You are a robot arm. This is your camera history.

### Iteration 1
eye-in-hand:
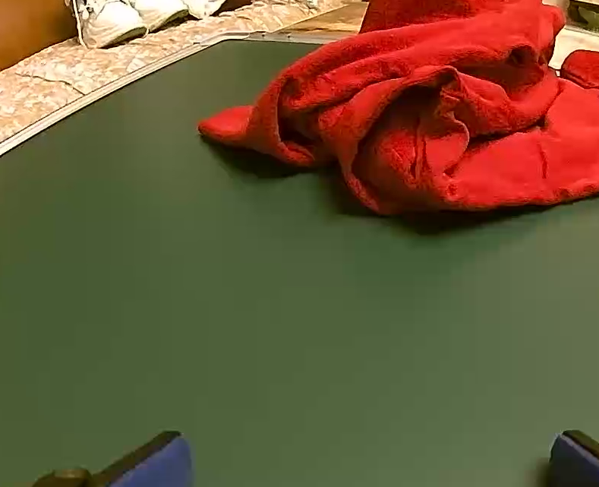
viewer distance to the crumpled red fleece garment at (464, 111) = 9.8 inches

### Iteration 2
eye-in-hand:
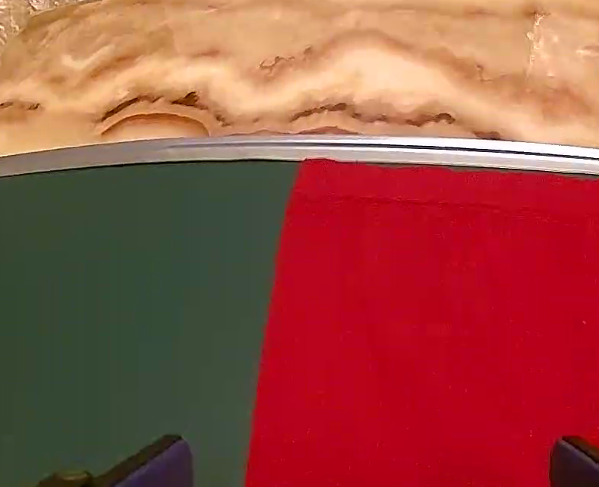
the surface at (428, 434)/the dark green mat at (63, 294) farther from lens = The dark green mat at (63, 294)
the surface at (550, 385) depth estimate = 8.5 inches
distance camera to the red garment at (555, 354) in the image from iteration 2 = 8.9 inches
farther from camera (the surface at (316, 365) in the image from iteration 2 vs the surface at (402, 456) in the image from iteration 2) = The surface at (316, 365) in the image from iteration 2
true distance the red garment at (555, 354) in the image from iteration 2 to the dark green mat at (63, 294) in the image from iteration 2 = 9.9 inches
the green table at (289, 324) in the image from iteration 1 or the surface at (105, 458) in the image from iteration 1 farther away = The green table at (289, 324) in the image from iteration 1
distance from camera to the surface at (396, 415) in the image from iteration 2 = 8.7 inches
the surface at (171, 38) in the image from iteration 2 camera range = 18.9 inches
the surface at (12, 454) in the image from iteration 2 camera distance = 9.2 inches
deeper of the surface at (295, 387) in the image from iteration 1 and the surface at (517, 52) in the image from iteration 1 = The surface at (517, 52) in the image from iteration 1
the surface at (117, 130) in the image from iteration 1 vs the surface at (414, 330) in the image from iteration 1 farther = The surface at (117, 130) in the image from iteration 1
